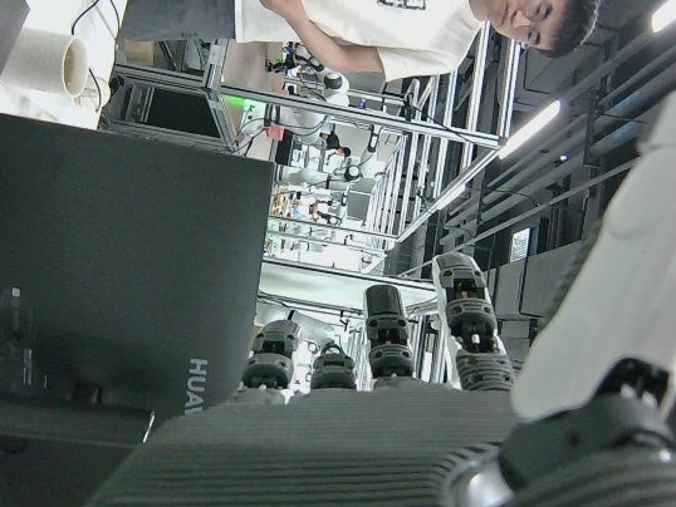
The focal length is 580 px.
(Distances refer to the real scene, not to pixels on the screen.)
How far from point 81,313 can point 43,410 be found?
11.0 centimetres

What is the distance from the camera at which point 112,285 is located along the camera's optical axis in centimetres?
64.1

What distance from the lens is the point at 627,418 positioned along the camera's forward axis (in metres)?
0.09

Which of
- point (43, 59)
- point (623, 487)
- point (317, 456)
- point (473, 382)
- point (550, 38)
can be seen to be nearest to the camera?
point (623, 487)

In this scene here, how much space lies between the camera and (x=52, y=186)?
61.2cm

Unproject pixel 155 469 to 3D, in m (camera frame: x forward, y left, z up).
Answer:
(0.095, 0.030, -0.035)

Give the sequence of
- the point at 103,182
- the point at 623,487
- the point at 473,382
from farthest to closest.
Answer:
1. the point at 103,182
2. the point at 473,382
3. the point at 623,487

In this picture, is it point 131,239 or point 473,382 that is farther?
point 131,239

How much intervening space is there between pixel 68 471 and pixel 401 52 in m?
1.38

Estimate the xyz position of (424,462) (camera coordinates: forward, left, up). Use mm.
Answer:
(103, -15, -37)

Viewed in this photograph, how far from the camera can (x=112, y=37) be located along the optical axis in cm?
107.3

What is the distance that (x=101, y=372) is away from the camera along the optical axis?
26.45 inches

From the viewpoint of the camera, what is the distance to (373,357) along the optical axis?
225 mm

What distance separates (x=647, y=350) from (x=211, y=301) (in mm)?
579

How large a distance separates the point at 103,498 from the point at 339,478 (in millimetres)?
37

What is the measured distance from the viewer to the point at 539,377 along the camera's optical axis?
4.34 inches

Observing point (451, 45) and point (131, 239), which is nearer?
point (131, 239)

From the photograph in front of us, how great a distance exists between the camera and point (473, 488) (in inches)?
3.83

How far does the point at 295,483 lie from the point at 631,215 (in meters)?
0.07

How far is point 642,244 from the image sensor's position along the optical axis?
0.329 feet

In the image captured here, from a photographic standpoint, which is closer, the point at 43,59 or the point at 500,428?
the point at 500,428

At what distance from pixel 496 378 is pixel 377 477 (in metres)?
0.11

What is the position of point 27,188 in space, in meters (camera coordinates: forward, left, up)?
(0.615, 0.325, 0.068)
